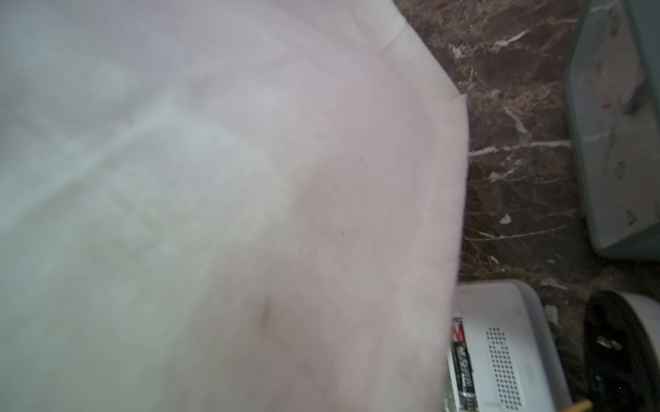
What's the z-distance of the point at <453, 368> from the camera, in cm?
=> Around 15.8 centimeters.
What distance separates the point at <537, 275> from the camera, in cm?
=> Around 17.5 centimeters.
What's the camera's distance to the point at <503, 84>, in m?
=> Around 0.228 meters.
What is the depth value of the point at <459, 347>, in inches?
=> Around 6.2 inches.
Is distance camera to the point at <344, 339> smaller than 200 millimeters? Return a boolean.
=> True
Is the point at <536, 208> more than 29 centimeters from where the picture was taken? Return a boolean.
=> False
